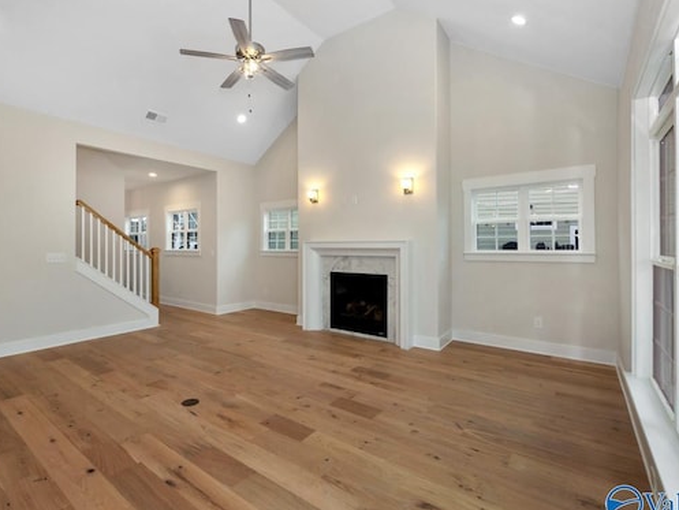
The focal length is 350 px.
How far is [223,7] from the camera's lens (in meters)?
4.05

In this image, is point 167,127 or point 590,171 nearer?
point 590,171

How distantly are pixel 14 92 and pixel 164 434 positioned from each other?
14.3 ft

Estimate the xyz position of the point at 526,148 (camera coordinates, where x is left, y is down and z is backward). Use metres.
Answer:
(-2.22, -1.29, -4.38)

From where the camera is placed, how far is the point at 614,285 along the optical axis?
401 centimetres

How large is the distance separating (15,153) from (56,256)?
4.38 feet

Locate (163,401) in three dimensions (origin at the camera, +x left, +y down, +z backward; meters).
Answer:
(1.50, 1.23, -2.86)

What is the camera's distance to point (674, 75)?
6.79 ft

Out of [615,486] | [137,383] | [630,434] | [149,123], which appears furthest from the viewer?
[149,123]

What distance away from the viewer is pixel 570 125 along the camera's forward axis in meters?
4.13

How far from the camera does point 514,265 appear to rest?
4531mm

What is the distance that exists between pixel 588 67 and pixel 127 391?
5.47 m

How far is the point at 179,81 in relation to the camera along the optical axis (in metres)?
4.64

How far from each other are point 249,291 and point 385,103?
450 cm

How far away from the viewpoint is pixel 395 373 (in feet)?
11.9

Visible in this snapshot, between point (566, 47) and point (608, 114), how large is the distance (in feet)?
3.00

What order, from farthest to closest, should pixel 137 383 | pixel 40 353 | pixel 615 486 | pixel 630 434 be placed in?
pixel 40 353, pixel 137 383, pixel 630 434, pixel 615 486

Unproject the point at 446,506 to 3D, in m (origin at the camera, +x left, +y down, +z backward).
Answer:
(-0.52, 1.25, -1.84)

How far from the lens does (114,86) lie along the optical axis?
4.27 metres

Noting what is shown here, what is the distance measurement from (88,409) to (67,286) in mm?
2525

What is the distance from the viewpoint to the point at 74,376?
3.32 metres

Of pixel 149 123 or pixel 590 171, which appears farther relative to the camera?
pixel 149 123

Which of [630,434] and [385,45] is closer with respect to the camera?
[630,434]
